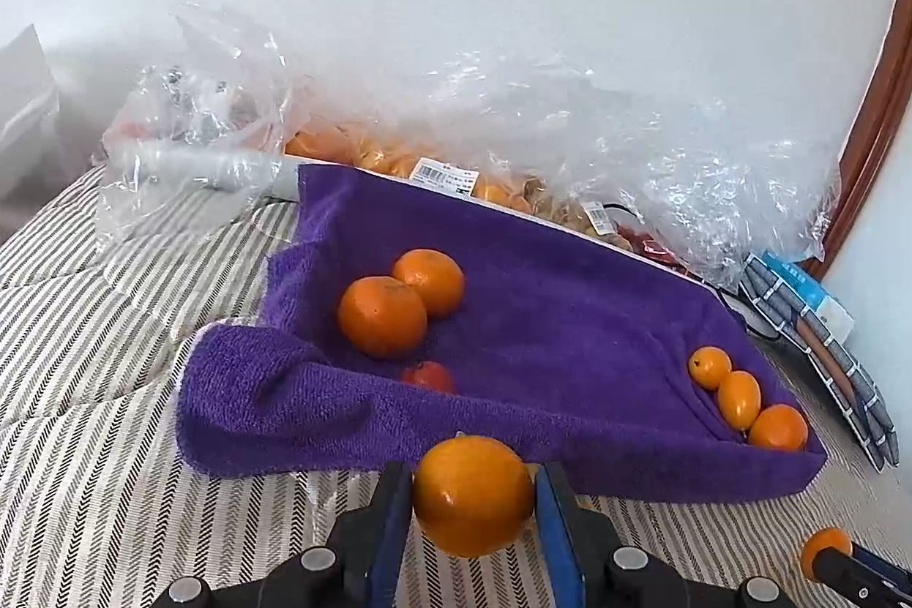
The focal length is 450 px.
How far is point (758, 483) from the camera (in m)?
0.211
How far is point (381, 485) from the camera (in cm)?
10.6
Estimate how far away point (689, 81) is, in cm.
41.5
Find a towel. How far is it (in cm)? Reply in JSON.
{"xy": [552, 320], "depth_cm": 28.7}
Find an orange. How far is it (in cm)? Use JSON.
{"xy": [471, 497], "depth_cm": 11.4}
